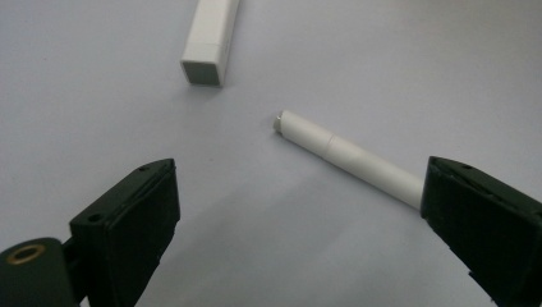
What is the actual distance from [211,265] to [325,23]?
158 millimetres

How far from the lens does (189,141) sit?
139mm

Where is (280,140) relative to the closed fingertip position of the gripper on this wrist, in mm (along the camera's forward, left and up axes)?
(29, 5, 13)

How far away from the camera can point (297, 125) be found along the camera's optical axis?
133mm

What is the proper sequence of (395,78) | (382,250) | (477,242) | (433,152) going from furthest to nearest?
(395,78) > (433,152) > (382,250) > (477,242)

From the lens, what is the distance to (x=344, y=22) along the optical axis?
180mm

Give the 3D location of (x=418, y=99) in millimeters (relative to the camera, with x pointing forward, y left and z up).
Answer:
(155, -84, 30)

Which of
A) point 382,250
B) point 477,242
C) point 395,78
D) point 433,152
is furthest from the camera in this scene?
point 395,78

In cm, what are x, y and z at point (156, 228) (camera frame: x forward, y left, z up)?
(7.5, 3.1, -2.1)

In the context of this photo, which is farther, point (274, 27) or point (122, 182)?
point (274, 27)

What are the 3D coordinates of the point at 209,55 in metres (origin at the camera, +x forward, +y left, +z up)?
(0.139, 0.030, 0.049)

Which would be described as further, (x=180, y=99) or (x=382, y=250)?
(x=180, y=99)

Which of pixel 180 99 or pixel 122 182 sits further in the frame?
pixel 180 99

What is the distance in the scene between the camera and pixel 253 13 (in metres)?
0.182

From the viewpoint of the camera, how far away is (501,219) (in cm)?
6.3

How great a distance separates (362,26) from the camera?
0.587ft

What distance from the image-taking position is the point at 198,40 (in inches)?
5.61

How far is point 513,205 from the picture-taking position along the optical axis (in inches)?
2.44

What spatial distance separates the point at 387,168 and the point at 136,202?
0.348 ft

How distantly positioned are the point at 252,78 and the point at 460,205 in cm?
11.8

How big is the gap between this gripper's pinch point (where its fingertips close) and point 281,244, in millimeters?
34

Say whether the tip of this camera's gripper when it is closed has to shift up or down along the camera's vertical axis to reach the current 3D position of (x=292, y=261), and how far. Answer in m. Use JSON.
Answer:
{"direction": "down", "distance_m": 0.039}

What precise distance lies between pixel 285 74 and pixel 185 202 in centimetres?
8.9

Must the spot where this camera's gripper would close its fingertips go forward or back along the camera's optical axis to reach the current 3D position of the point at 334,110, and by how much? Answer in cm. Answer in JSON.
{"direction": "forward", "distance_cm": 3.7}

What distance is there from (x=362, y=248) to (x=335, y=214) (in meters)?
0.018

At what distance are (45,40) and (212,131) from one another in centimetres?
12.4

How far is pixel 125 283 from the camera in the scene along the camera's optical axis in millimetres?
62
